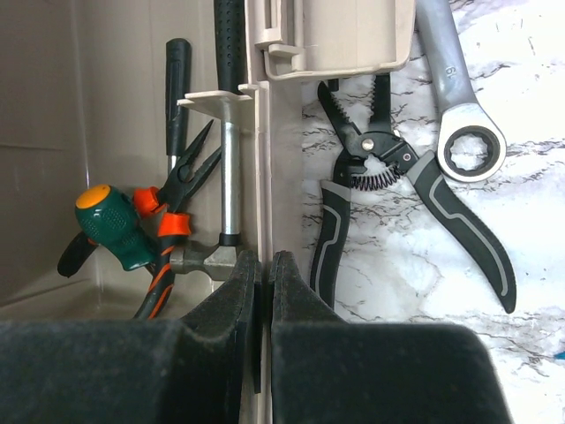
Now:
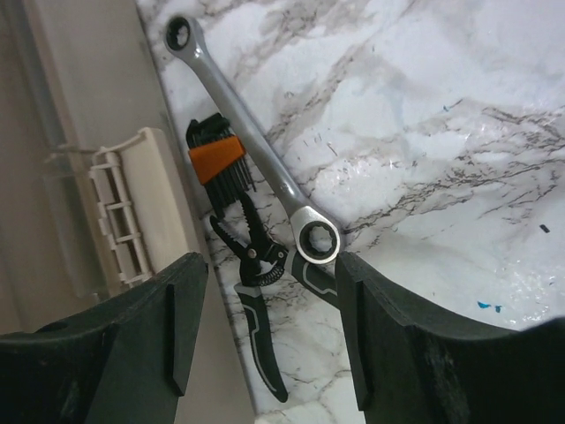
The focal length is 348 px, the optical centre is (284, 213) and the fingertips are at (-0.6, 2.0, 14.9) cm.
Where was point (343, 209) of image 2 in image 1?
[514, 124]
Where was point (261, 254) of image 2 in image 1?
[379, 150]
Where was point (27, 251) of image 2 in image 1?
out of view
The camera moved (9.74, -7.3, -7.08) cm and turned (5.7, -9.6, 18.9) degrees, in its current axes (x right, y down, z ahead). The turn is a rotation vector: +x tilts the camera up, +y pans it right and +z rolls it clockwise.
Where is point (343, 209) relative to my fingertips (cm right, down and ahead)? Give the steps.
Same point in image 1: (514, 124)
Lens distortion: small
With the camera's turn undone = (514, 124) rotated by (-5.7, 9.6, -18.9) degrees = (556, 65)
Parallax in x = 556 - 343 = 213 px
Pixels from centre = 556 - 284 = 272 px
Depth = (focal length * move right - pixels from centre * move ahead) / parallax = (348 * 9.74 - 272 * (-7.08)) / 213 = (3389.52 - (-1925.76)) / 213 = 5315.28 / 213 = 25.0 cm
Right of the camera = (x - centre x) * depth / focal length = (343 - 284) * 25.0 / 348 = 4.2 cm
Down from the camera = (y - centre y) * depth / focal length = (209 - 213) * 25.0 / 348 = -0.3 cm
Offset = (right, down, depth) - fingertips = (4.2, -0.3, 25.0) - (-0.6, 2.0, 14.9) = (4.8, -2.3, 10.1) cm
Would closing now pinch that exact spot? no
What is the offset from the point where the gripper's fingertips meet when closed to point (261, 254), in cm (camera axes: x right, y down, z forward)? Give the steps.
Same point in image 1: (379, 150)
Lens distortion: small
With the camera's turn undone = (379, 150) rotated by (-5.7, 9.6, -18.9) degrees = (420, 144)
Parallax in x = 420 - 261 = 159 px
Pixels from centre = 420 - 284 = 136 px
Depth = (focal length * move right - pixels from centre * move ahead) / parallax = (348 * 9.74 - 136 * (-7.08)) / 159 = (3389.52 - (-962.88)) / 159 = 4352.4 / 159 = 27.4 cm
Right of the camera = (x - centre x) * depth / focal length = (261 - 284) * 27.4 / 348 = -1.8 cm
Down from the camera = (y - centre y) * depth / focal length = (254 - 213) * 27.4 / 348 = 3.2 cm
Offset = (right, down, depth) - fingertips = (-1.8, 3.2, 27.4) - (-0.6, 2.0, 14.9) = (-1.2, 1.2, 12.5) cm
Would closing now pinch that exact spot? no
